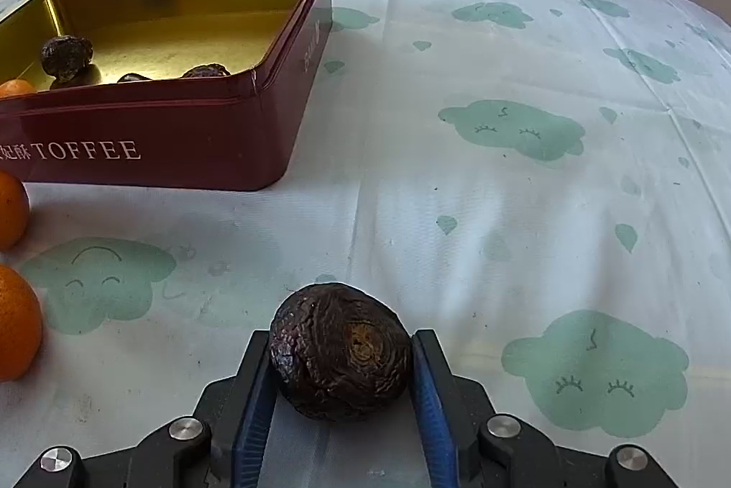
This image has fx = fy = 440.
[INFO] the wrinkled dark brown fruit near column 338, row 348 observed depth: 10.3cm.
[INFO] the wrinkled dark brown fruit near column 338, row 348 width (real): 3.5cm.
